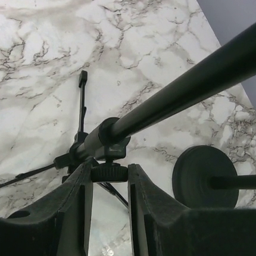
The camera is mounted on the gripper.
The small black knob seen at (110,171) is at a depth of 5.4 inches.
